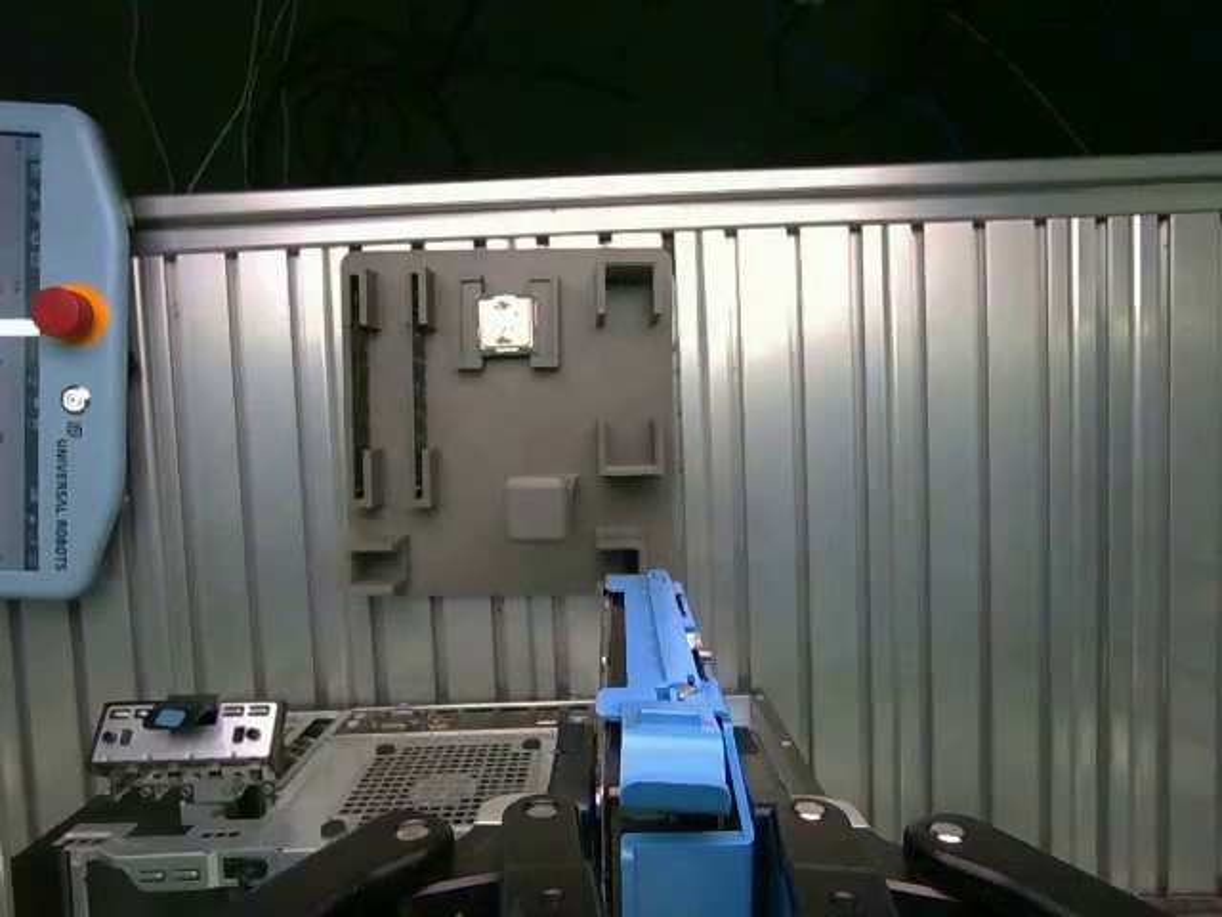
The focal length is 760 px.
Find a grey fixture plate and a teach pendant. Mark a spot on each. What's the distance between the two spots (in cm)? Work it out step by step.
Grey fixture plate: at (506, 421), depth: about 47.4 cm
Teach pendant: at (58, 363), depth: about 44.4 cm
Difference across the image: about 26.6 cm
Depth difference = 47.4 - 44.4 = 3.0 cm
Straight-line distance = sqrt(difference across the image^2 + depth difference^2) = sqrt(26.6^2 + 3.0^2) = 26.8 cm
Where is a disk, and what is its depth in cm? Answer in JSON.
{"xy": [659, 667], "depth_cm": 17.0}
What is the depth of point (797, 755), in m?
0.391
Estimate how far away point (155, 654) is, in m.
0.489
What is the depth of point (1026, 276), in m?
0.481
